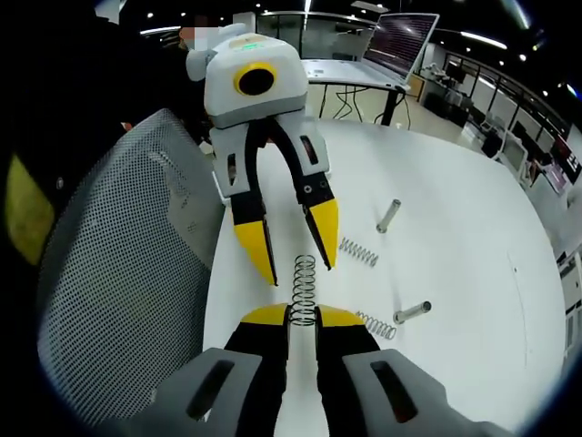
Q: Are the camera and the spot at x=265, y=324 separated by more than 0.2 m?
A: Nope
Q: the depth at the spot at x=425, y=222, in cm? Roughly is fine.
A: 27 cm
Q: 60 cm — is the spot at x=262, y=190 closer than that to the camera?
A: Yep
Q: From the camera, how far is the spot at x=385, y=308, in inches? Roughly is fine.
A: 8 in
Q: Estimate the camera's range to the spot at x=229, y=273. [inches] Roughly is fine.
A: 9 in
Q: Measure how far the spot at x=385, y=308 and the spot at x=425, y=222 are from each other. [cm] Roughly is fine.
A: 17 cm
